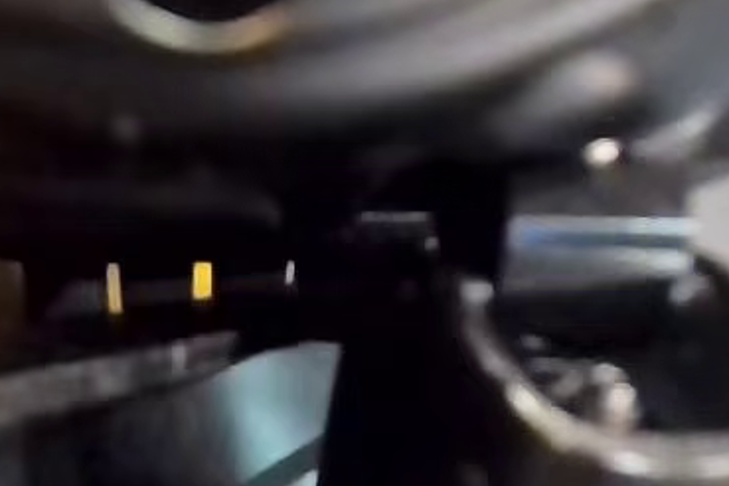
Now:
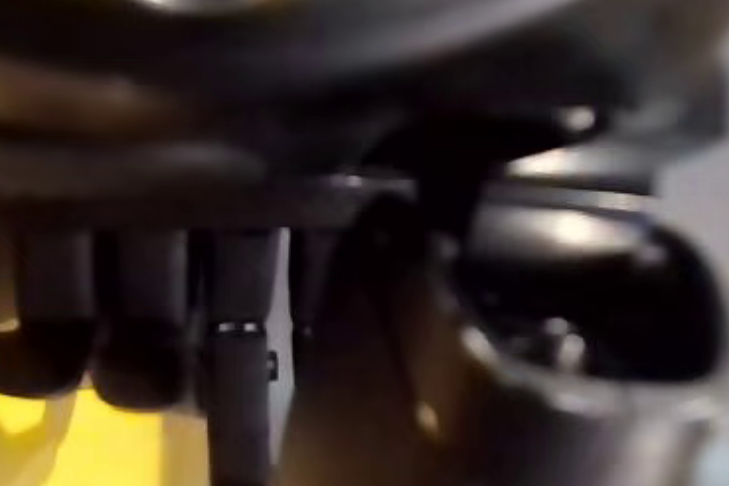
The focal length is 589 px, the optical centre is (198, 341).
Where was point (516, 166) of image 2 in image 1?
moved
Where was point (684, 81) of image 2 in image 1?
on the gripper
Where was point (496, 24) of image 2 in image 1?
moved
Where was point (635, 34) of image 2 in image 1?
on the gripper
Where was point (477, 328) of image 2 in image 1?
on the gripper
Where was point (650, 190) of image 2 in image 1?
on the gripper
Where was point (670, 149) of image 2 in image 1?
on the gripper
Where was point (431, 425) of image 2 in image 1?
on the gripper
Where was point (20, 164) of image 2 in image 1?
on the gripper
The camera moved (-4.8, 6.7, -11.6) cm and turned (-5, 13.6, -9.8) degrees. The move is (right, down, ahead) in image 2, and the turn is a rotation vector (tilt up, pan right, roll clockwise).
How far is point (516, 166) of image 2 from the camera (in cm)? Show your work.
In image 1: it moved, so can't triangulate
Depth ≈ 5.4 cm
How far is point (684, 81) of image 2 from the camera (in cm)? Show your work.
In image 1: it moves with the camera, so can't triangulate
Depth ≈ 5.3 cm
